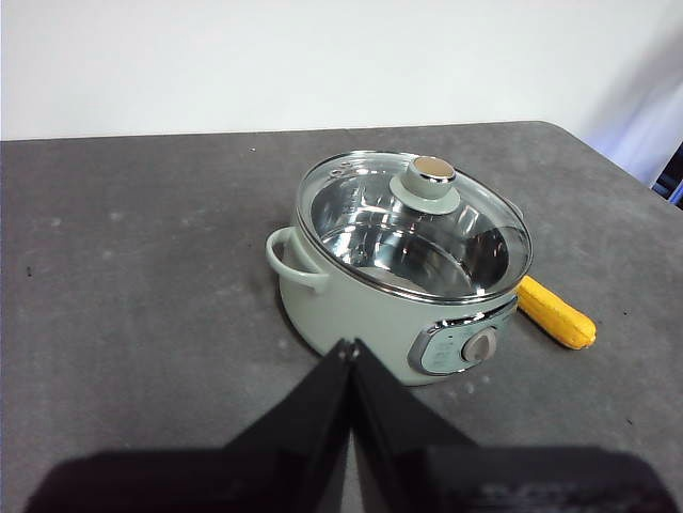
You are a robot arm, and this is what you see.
What's the camera depth reading for the pot at (x=400, y=268) (inches)? Answer in a sentence.

From the viewpoint of this photo, the pot at (x=400, y=268) is 23.4 in away.

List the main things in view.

An electric pot with a glass lid, a yellow corn cob, a dark grey table, a white wall and a black gripper.

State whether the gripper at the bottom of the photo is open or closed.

The gripper looks closed, with its fingertips meeting.

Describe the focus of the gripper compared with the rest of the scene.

Gripper blurry, scene mostly sharp

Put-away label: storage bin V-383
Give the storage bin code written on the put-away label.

V-383

